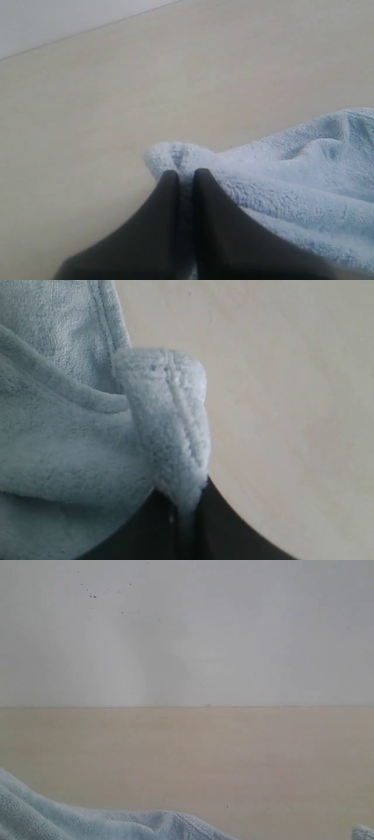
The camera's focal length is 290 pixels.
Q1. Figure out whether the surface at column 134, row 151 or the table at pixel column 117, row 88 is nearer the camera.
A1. The surface at column 134, row 151

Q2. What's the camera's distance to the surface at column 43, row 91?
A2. 21.8 inches

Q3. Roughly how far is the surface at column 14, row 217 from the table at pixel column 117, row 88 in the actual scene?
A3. 10.2 inches

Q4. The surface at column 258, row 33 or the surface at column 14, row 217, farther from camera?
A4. The surface at column 258, row 33

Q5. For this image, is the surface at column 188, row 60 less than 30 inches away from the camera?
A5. Yes

